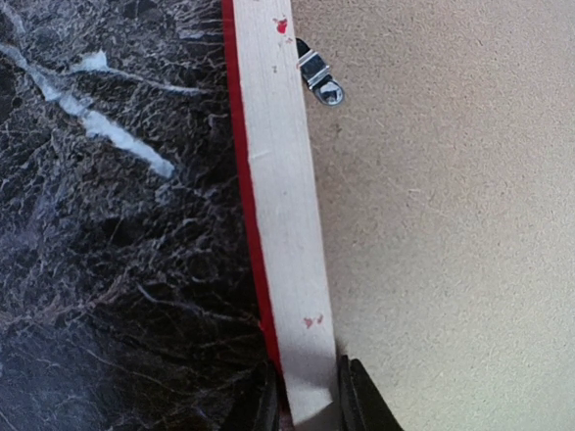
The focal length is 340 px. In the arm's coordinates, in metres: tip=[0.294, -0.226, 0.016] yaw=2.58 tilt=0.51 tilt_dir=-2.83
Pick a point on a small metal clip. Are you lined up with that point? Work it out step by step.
Small metal clip: at (316, 77)
Going straight down, the gripper lands at: (309, 375)
Error right in the image: about 0.004 m
Error up in the image: about 0.088 m
Image right, in the arm's axes = (cos(yaw), sin(yaw)) = (cos(2.58), sin(2.58)) = (-0.846, 0.533)
Image up, in the arm's axes = (-sin(yaw), cos(yaw)) = (-0.533, -0.846)
Move = error right * image right + error up * image up = 0.004 * (-0.846, 0.533) + 0.088 * (-0.533, -0.846) = (-0.050, -0.072) m
New position = tip + move = (0.294, -0.226) + (-0.050, -0.072) = (0.244, -0.298) m
Length of the move = sqrt((-0.050)^2 + (-0.072)^2) = 0.088 m
Lined up (within 0.02 m)? 0.088 >= 0.02, so no
